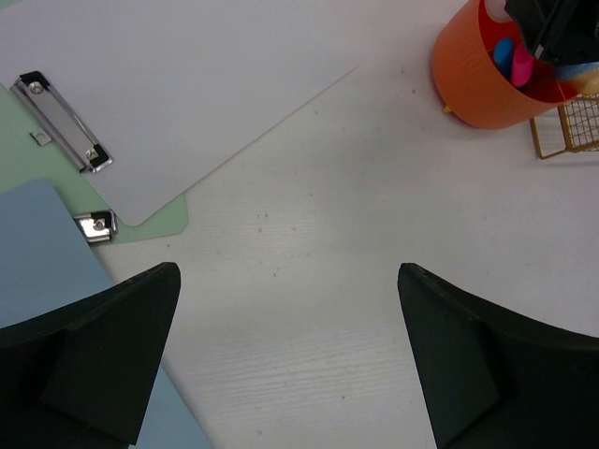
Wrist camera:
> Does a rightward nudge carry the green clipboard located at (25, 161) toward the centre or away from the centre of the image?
toward the centre
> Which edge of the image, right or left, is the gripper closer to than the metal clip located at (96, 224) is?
right
